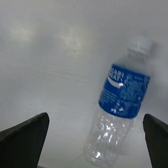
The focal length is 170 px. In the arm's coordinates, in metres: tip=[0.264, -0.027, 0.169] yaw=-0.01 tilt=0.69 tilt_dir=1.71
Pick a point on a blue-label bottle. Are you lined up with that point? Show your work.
Blue-label bottle: pixel (123, 91)
Where the gripper would land, going straight down: (106, 96)
Error right in the image ≈ 0.025 m
Error up in the image ≈ 0.009 m
Image right, in the arm's axes = (cos(yaw), sin(yaw)) = (cos(-0.01), sin(-0.01)) = (1.000, -0.010)
Image up, in the arm's axes = (-sin(yaw), cos(yaw)) = (0.010, 1.000)
Move = error right × image right + error up × image up = 0.025 × (1.000, -0.010) + 0.009 × (0.010, 1.000) = (0.025, 0.009) m
Target = tip + move = (0.264, -0.027) + (0.025, 0.009) = (0.289, -0.018) m
Distance to move = √(0.025² + 0.009²) = 0.027 m
Lined up (within 0.02 m)? 0.027 ≥ 0.02, so no
